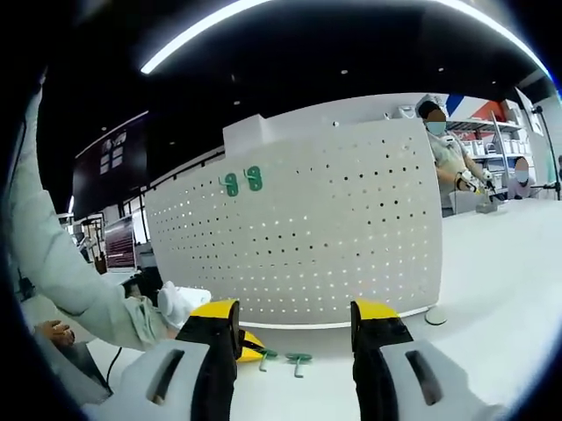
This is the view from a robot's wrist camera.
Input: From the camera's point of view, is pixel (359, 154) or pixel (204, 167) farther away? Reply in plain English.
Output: Between pixel (359, 154) and pixel (204, 167), the one that lies farther from the camera is pixel (204, 167).
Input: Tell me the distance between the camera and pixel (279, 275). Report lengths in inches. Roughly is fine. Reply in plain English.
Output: From the viewpoint of this photo, pixel (279, 275) is 13 inches away.
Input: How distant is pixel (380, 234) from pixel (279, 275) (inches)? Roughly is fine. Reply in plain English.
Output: The straight-line distance between pixel (279, 275) and pixel (380, 234) is 8 inches.
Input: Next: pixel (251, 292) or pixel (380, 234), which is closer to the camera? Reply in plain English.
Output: Of pixel (251, 292) and pixel (380, 234), the camera is closer to pixel (380, 234).
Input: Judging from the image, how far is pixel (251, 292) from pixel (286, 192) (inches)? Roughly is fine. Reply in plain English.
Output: Going straight from pixel (251, 292) to pixel (286, 192) covers 9 inches.
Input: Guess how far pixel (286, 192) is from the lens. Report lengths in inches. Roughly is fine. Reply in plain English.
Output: Pixel (286, 192) has a depth from the camera of 12 inches.
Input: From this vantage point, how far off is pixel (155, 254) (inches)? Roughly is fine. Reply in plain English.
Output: The depth at pixel (155, 254) is 17 inches.
